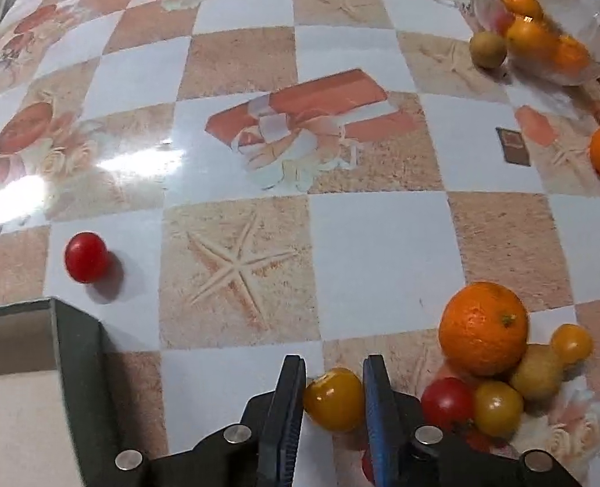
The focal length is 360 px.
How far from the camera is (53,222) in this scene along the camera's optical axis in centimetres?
15.2

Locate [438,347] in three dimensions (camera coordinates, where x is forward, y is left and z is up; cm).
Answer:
(13.5, -5.7, -4.2)

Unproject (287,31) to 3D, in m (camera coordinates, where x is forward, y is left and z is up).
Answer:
(0.198, 0.011, 0.134)

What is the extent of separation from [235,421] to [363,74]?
0.607ft

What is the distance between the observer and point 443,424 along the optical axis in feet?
0.357

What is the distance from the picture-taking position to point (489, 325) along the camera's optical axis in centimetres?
11.1

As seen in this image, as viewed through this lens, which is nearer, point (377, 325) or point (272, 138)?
point (377, 325)

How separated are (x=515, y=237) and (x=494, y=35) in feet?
0.449

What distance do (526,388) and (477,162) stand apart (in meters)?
0.114

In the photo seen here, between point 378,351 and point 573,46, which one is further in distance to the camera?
point 573,46

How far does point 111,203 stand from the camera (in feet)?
0.509

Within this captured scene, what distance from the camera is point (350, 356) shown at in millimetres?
134

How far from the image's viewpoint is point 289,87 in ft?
0.589

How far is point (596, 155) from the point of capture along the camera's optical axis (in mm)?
164

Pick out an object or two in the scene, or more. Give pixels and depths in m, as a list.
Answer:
- yellow tomato (335,398): 0.104 m
- dark green box (79,342): 0.111 m

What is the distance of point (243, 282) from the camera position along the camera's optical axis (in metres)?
0.143

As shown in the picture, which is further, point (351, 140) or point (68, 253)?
point (351, 140)

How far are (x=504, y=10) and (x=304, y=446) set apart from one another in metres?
0.274
